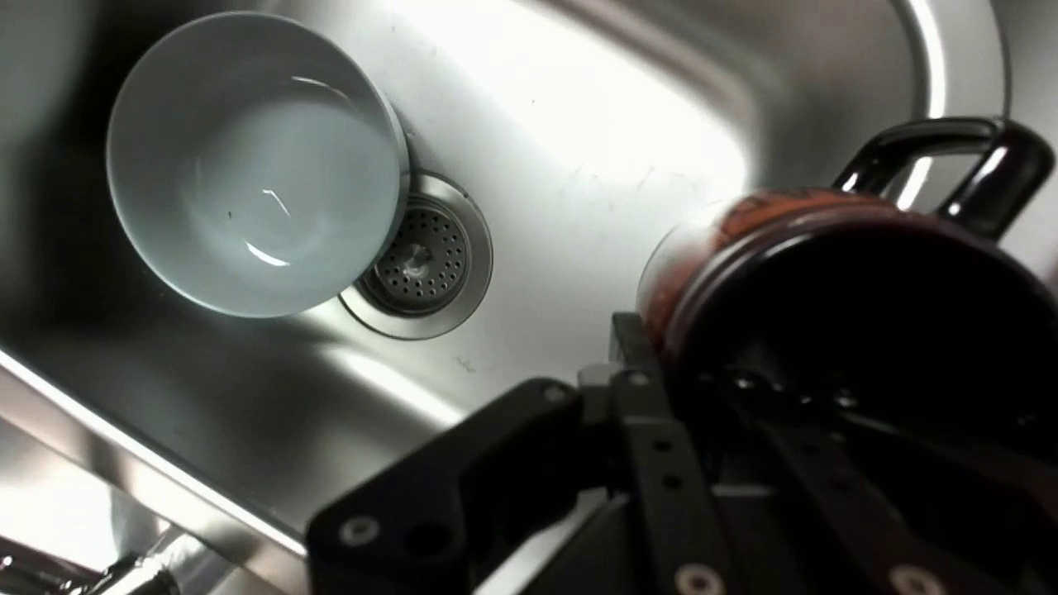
Test: the white bowl width greater than 9cm?
yes

What's the depth of the sink basin in this frame?
The sink basin sits about 38.5cm away.

Tell me how far into the scene the drain located at (417, 294) sits, measured from the camera.
Looks like 41.4cm.

